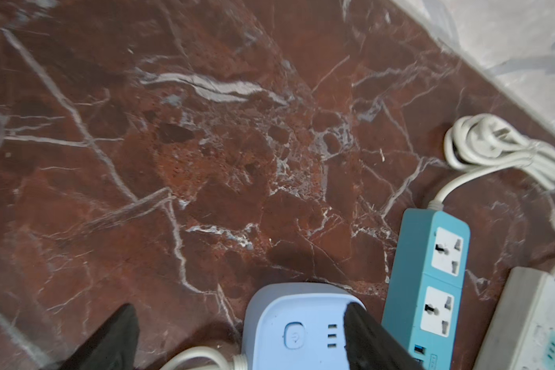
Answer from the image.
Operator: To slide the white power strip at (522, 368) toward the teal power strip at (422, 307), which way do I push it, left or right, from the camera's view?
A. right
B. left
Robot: B
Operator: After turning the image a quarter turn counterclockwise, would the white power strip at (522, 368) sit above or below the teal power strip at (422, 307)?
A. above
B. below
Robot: A
